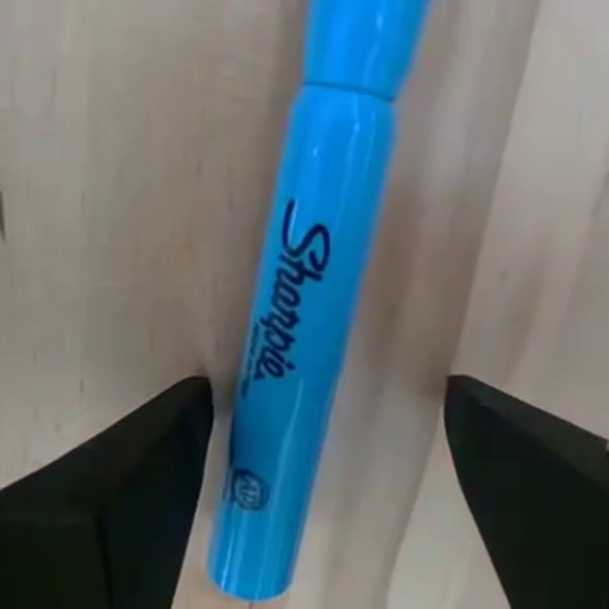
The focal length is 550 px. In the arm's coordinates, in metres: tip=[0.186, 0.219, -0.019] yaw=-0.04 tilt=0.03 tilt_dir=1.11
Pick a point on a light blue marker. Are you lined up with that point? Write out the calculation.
Light blue marker: at (317, 290)
Where the gripper would land: (330, 405)
Offset right in the picture ≈ -0.005 m
Offset up in the picture ≈ 0.029 m
Picture right, in the arm's axes = (cos(yaw), sin(yaw)) = (cos(-0.04), sin(-0.04)) = (0.999, -0.040)
Picture up, in the arm's axes = (-sin(yaw), cos(yaw)) = (0.040, 0.999)
Move = offset right × picture right + offset up × picture up = -0.005 × (0.999, -0.040) + 0.029 × (0.040, 0.999) = (-0.004, 0.029) m
Target = tip + move = (0.186, 0.219) + (-0.004, 0.029) = (0.182, 0.248) m
Distance to move = √((-0.004)² + 0.029²) = 0.029 m
Lined up (within 0.02 m)? 0.029 ≥ 0.02, so no
